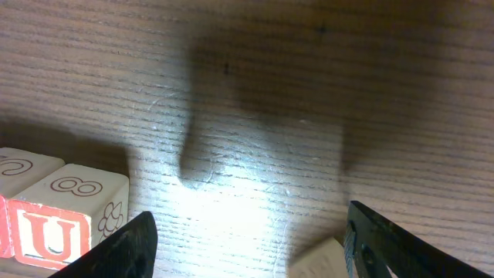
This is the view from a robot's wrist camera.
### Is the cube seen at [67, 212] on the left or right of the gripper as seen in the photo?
My answer: left.

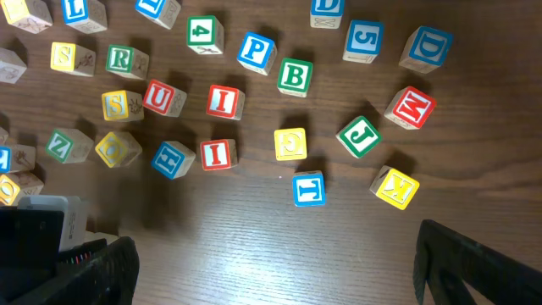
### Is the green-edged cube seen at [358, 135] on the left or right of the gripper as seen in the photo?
My answer: right.

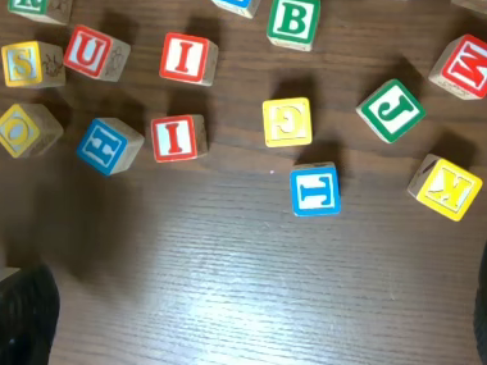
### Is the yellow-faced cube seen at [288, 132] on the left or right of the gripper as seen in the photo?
My answer: right.

